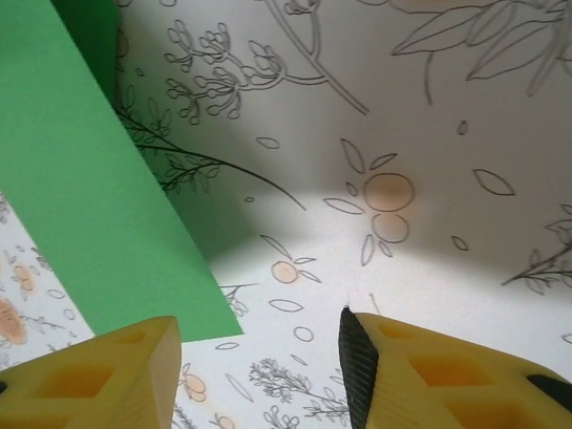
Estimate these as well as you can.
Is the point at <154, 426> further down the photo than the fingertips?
Yes.
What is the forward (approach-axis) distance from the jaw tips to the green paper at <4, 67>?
Still 5.6 centimetres.
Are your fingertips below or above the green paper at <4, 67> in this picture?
In the picture, the fingertips are below the green paper at <4, 67>.
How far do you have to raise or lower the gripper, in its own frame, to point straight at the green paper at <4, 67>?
Go 5.0 centimetres up.
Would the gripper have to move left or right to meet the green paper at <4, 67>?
Left, that's it.
